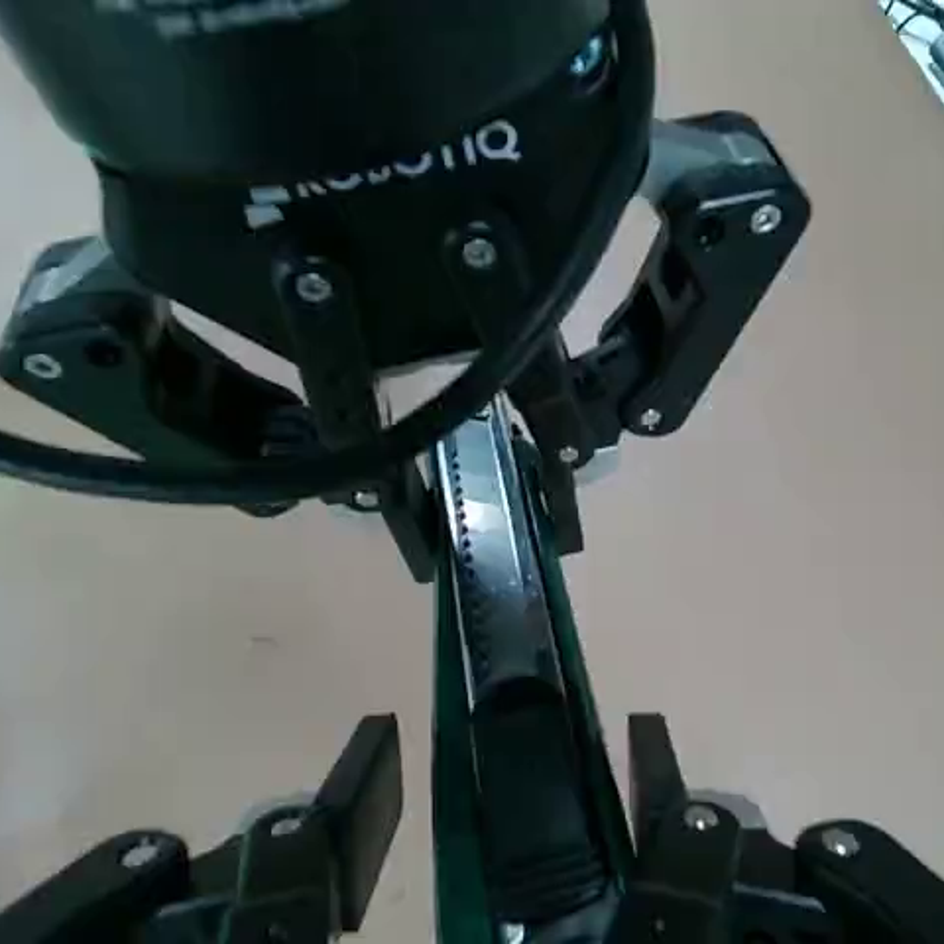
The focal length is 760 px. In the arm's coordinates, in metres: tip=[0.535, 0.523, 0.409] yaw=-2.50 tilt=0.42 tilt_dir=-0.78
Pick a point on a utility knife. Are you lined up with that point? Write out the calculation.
Utility knife: at (510, 659)
Where the gripper would land: (515, 742)
Error right in the image ≈ 0.001 m
Error up in the image ≈ 0.015 m
Image right, in the arm's axes = (cos(yaw), sin(yaw)) = (cos(-2.50), sin(-2.50)) = (-0.801, -0.598)
Image up, in the arm's axes = (-sin(yaw), cos(yaw)) = (0.598, -0.801)
Move = error right × image right + error up × image up = 0.001 × (-0.801, -0.598) + 0.015 × (0.598, -0.801) = (0.008, -0.013) m
Goal = tip + move = (0.535, 0.523) + (0.008, -0.013) = (0.543, 0.510) m
Distance to move = √(0.008² + (-0.013)²) = 0.015 m
Lined up (within 0.02 m)? 0.015 < 0.02, so yes
